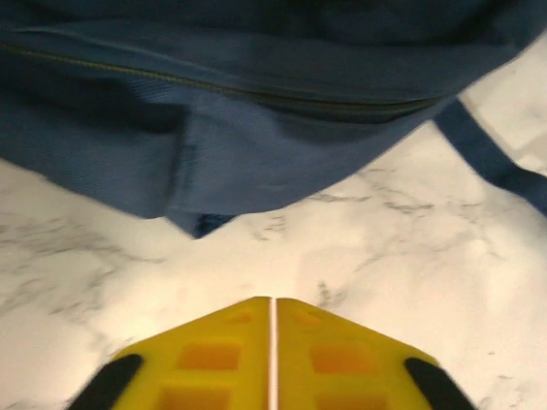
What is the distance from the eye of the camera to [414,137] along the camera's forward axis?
22.0 cm

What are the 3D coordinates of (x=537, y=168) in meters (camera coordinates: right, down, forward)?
(0.166, -0.023, 0.238)

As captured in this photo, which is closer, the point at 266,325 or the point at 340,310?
the point at 266,325

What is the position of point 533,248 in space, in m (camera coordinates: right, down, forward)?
(0.158, 0.026, 0.229)

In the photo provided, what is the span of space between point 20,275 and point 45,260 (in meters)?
0.012

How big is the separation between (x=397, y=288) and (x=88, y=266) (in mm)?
156

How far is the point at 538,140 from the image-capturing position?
241 millimetres

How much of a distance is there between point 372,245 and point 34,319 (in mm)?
167

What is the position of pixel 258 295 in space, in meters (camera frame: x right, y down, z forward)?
(-0.007, 0.045, 0.189)

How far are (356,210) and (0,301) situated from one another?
174 millimetres

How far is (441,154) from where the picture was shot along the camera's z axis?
0.731 ft

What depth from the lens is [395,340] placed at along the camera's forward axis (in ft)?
0.231

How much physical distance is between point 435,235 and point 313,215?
0.241 feet

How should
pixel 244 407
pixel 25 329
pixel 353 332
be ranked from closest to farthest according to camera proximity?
pixel 244 407
pixel 353 332
pixel 25 329

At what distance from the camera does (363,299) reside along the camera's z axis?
0.659 feet

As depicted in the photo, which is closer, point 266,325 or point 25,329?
point 266,325

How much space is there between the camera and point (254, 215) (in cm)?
19.3

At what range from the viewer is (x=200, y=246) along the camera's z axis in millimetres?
185

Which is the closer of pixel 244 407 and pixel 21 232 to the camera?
pixel 244 407

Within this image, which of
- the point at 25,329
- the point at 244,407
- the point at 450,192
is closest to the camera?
the point at 244,407

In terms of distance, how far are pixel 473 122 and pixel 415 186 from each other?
0.057m

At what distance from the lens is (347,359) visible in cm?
7.2

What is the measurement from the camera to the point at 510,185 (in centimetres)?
22.7
